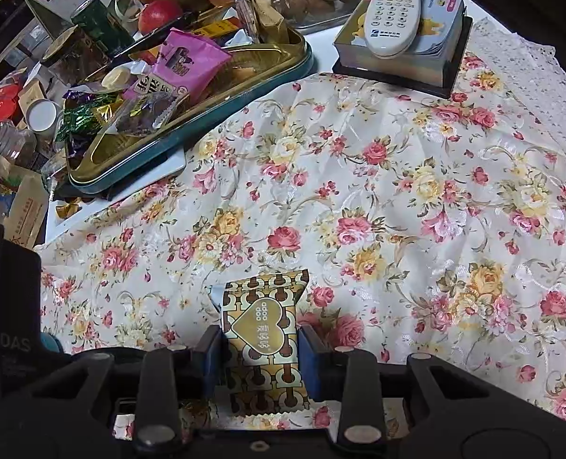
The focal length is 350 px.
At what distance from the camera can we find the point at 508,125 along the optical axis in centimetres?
25.9

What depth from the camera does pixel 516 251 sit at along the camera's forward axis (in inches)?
8.75

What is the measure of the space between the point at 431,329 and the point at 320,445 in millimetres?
196

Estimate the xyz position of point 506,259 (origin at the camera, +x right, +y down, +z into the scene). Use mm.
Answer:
(167, 20, 224)

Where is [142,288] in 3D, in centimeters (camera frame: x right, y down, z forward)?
(-13.6, 5.6, 32.1)

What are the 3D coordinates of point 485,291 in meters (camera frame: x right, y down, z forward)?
(0.148, 0.043, 0.222)

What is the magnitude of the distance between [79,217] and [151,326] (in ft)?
0.585

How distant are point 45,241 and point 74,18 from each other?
0.350 metres

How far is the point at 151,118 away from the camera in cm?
30.6

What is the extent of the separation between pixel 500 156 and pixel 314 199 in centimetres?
17.0

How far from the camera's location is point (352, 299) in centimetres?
25.5

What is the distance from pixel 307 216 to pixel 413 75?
0.177 meters

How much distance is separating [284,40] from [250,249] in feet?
0.765

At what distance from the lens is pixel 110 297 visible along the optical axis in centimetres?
33.0

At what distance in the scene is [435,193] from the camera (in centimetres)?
26.4

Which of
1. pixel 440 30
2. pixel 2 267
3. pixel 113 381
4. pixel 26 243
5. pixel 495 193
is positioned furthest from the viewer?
pixel 26 243

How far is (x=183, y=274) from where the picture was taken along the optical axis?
1.017 feet

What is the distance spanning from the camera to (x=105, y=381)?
0.071 metres

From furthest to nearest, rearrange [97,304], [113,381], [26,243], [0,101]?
1. [0,101]
2. [26,243]
3. [97,304]
4. [113,381]

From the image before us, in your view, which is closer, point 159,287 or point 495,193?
point 495,193

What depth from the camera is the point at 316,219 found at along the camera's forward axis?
0.290 m

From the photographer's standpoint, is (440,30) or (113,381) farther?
(440,30)

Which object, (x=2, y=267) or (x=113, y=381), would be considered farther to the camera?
(x=2, y=267)
